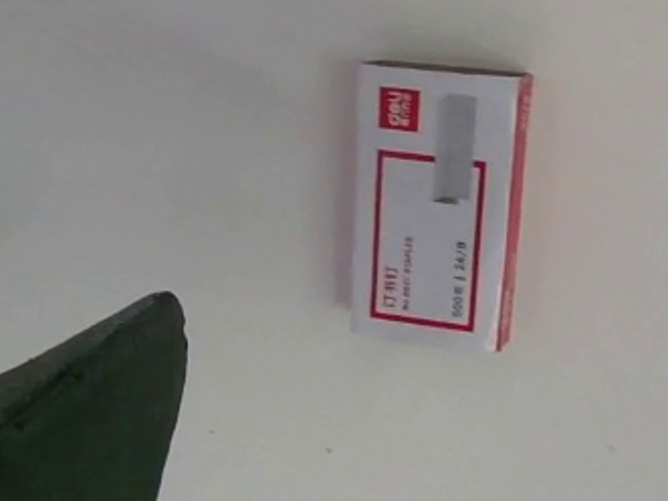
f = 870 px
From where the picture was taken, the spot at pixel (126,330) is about 128 mm away.
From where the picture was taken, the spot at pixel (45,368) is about 113 mm away.
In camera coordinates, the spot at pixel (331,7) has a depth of 213 mm.
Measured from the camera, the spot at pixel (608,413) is 221 mm away.
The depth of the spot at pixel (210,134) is 233 mm.
